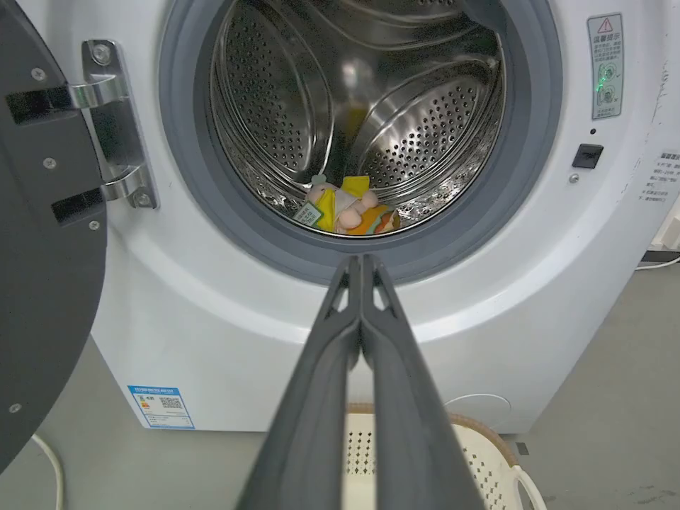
[INFO] distance from camera to the spot at [525, 111]: 29.9 centimeters.
[INFO] the spot at [659, 107] z distance from camera: 26.3 centimeters.
[INFO] the spot at [149, 421] z-depth: 54.4 centimeters.
[INFO] nearer to lens (the spot at [200, 47] / the spot at [83, 425]): The spot at [200, 47].
[INFO] the spot at [378, 89] camera depth: 65.2 centimeters.
[INFO] camera-to-spot at [516, 63] distance: 28.7 centimeters.
